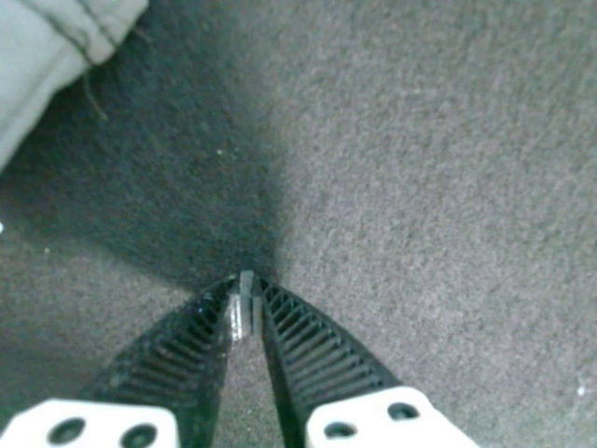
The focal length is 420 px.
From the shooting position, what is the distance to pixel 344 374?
3.51 inches

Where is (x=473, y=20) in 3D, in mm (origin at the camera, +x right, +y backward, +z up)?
(52, -126, 61)

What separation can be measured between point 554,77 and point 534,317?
0.084m

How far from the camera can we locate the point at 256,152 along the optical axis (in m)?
0.137

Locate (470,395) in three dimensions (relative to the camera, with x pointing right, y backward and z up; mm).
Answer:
(67, -164, -66)

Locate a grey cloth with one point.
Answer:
[56,42]

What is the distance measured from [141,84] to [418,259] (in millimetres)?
108

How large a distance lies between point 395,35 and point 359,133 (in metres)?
0.030

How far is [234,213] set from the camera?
142mm

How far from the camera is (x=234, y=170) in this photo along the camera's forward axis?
0.138m

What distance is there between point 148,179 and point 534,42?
0.128m

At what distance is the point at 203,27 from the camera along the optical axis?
12.5cm

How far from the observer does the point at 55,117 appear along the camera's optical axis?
13.3cm

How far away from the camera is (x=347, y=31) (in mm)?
126

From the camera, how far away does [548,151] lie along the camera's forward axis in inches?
5.42
